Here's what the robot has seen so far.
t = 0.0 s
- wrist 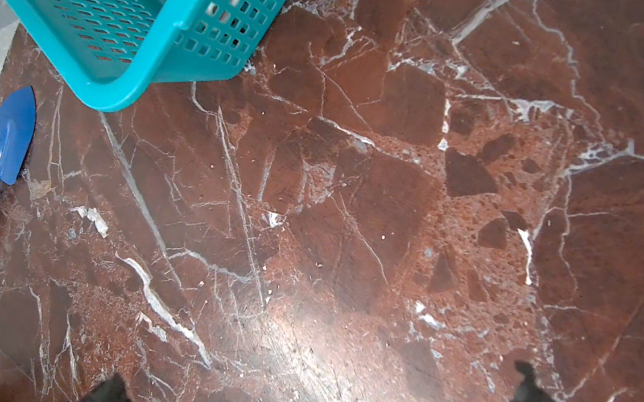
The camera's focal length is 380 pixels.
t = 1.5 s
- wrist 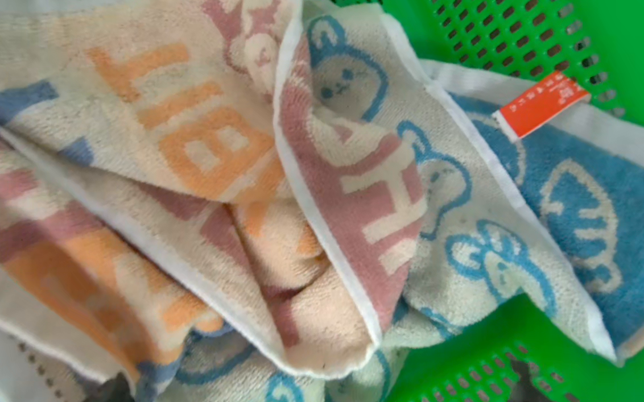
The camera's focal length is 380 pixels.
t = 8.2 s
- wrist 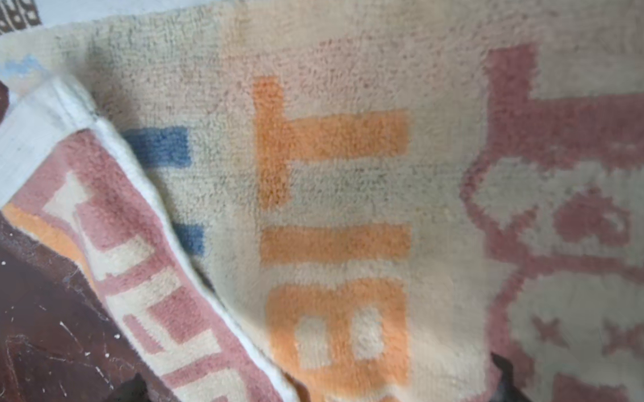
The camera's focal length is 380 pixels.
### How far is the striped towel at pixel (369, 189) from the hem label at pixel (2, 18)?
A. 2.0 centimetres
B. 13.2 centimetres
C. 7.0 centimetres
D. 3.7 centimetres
B

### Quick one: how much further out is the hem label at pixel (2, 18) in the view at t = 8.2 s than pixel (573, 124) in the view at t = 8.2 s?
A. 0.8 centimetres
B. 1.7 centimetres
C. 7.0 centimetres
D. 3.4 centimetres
D

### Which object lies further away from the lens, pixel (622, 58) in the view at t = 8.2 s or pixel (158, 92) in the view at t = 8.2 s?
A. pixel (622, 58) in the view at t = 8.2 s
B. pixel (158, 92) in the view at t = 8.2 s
B

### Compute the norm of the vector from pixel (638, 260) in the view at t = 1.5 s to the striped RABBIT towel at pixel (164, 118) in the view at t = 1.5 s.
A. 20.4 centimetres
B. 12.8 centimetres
A

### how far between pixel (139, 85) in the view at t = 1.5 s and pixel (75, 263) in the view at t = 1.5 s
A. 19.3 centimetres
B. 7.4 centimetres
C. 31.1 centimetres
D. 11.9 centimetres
B

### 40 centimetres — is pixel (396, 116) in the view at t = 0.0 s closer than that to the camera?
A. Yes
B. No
A

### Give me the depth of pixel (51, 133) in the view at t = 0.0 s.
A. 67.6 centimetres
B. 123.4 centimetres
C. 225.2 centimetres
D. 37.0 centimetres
D

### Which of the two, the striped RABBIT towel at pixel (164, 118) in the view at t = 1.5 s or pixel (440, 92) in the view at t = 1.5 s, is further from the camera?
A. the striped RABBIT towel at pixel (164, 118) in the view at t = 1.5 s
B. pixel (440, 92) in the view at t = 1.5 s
B

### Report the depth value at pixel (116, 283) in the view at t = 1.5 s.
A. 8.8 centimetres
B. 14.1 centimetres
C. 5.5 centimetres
B

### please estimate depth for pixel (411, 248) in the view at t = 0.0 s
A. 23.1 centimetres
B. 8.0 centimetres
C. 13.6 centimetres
A

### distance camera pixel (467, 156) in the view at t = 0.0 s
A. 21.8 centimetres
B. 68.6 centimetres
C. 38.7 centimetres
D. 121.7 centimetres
A

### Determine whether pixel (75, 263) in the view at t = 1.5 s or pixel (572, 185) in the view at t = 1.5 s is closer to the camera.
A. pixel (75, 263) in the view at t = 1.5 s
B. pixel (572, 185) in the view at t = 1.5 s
A

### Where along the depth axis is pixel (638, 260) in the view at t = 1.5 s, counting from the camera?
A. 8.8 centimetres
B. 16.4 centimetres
B

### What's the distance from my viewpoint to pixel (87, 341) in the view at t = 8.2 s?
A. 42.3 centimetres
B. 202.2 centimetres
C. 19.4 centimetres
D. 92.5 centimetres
C

